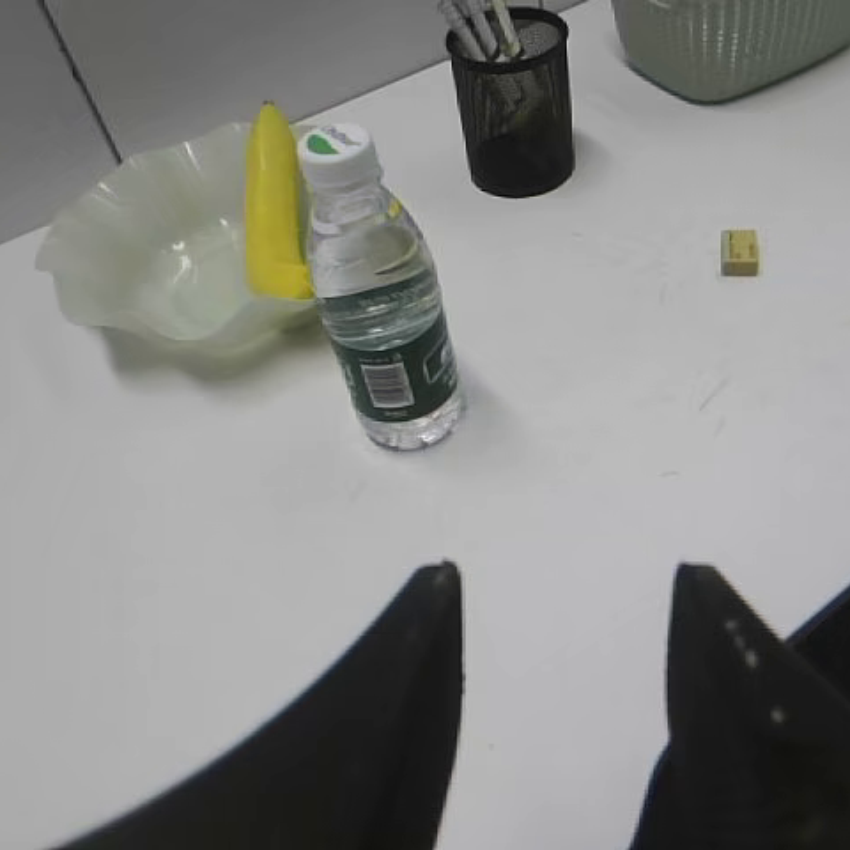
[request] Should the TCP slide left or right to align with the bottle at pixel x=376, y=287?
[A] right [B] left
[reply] B
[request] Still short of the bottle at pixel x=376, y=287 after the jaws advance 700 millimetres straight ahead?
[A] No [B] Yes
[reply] A
